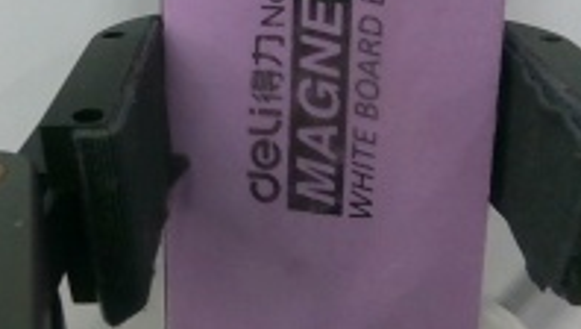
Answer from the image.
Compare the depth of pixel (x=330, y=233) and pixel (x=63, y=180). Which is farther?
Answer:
Probably pixel (x=330, y=233).
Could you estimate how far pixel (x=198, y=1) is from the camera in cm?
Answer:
About 10.0 cm from the camera.
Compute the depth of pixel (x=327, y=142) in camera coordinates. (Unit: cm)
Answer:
It's 10.1 cm away.
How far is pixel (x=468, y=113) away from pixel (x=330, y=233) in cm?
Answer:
2.9 cm
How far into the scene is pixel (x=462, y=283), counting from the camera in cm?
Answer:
Approximately 10.3 cm.
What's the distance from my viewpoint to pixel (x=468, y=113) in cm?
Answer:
Roughly 9.6 cm.
